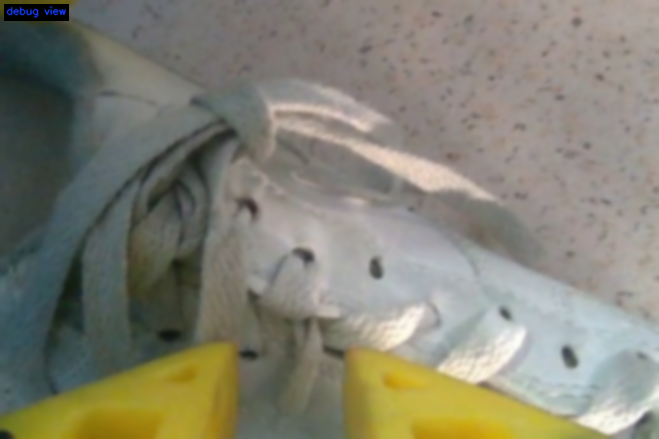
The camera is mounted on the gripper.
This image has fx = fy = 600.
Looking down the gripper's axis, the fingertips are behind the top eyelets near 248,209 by 1.2 centimetres.
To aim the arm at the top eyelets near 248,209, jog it 0.7 centimetres left and 2.5 centimetres up.
